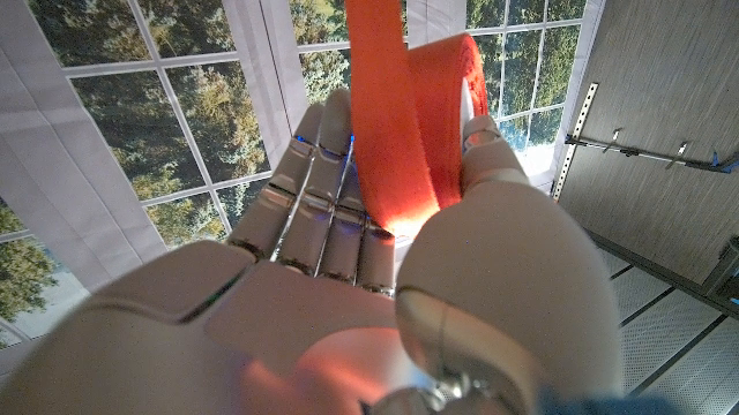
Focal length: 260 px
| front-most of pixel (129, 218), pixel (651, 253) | pixel (129, 218) |
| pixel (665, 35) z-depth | 1.3m |
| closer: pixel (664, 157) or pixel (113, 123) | pixel (113, 123) |
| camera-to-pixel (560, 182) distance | 1.9m |
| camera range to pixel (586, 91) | 1.6m |
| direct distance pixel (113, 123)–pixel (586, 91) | 2.2m |
